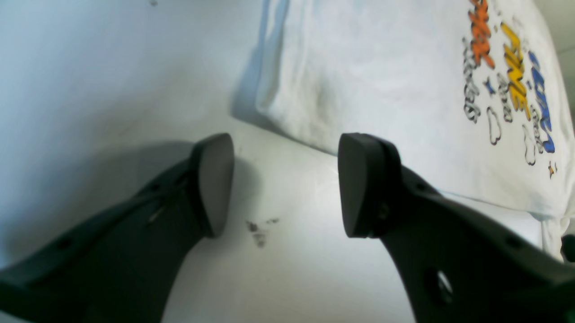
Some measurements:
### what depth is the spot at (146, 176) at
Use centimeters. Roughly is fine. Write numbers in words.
eleven centimetres

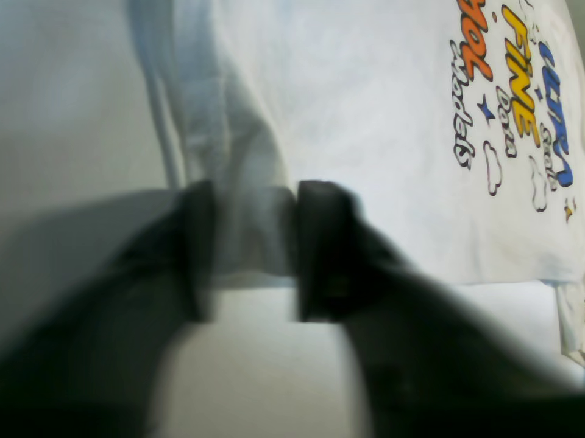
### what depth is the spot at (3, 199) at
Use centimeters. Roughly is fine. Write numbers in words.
eight centimetres

